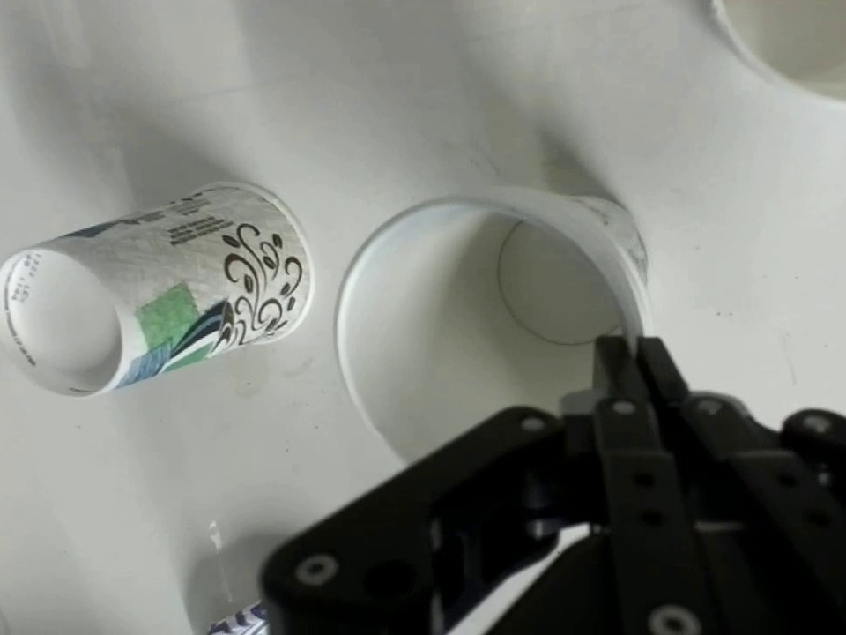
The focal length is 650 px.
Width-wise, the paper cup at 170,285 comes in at 7 centimeters.
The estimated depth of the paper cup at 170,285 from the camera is 26 centimeters.
